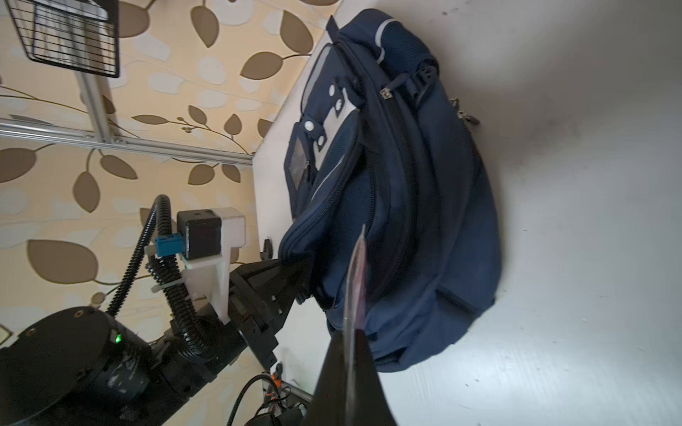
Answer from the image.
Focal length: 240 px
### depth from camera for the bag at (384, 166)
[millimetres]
~244mm

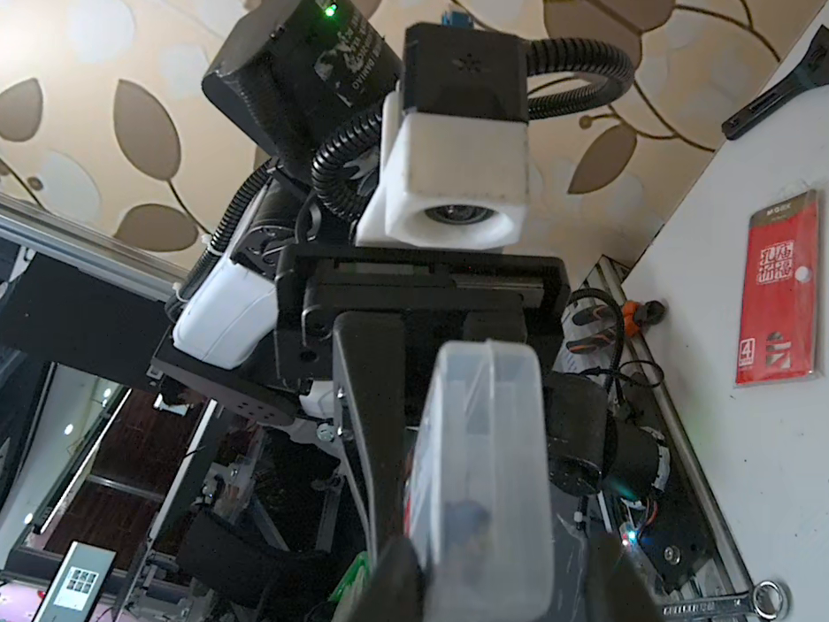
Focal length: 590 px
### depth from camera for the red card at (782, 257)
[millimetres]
~534mm

